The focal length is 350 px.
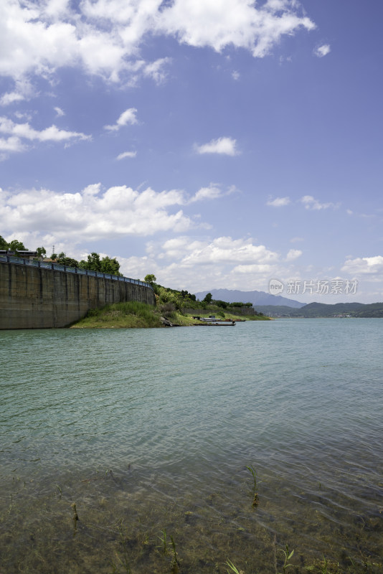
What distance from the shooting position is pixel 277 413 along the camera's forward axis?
11.0m

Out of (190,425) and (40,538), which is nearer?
(40,538)

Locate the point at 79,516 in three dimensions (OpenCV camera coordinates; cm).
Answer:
(-163, 332, 513)

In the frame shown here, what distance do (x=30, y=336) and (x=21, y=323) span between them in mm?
11251

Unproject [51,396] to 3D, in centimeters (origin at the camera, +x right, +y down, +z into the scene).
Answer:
(-499, 391, 1265)

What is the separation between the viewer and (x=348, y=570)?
4.06 m

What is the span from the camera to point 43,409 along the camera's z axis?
1099 centimetres

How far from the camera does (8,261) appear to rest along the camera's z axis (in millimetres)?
44969

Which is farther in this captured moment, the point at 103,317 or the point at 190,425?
the point at 103,317

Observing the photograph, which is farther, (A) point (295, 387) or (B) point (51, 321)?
(B) point (51, 321)

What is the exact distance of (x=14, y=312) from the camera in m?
45.3

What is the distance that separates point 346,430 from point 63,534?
756 centimetres

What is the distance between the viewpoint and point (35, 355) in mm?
23234

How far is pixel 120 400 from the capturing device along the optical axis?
12.4 metres

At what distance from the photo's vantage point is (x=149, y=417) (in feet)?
33.9

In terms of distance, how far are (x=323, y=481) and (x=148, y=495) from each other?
315cm

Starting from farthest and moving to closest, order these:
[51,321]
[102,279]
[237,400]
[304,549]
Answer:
[102,279] > [51,321] > [237,400] > [304,549]

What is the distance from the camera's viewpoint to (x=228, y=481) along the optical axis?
20.8ft

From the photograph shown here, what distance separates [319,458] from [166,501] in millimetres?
3630

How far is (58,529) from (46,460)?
8.86ft

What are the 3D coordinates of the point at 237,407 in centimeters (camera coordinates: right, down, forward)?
(152, 401, 1179)

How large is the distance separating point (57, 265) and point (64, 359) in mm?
33729

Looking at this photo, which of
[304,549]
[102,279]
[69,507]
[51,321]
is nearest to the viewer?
[304,549]
